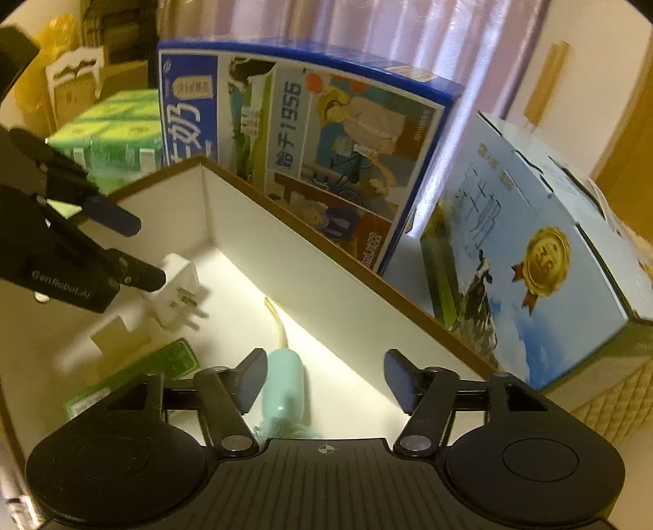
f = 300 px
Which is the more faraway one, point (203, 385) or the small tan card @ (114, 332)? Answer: Farther: the small tan card @ (114, 332)
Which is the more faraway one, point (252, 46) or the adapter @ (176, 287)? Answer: Farther: the adapter @ (176, 287)
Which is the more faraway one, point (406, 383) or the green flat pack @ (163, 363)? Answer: Farther: the green flat pack @ (163, 363)
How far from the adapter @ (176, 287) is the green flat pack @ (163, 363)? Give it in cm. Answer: They're about 8.3cm apart.
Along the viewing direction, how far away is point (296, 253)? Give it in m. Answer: About 0.233m.
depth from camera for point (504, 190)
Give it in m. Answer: About 0.215m from the camera.
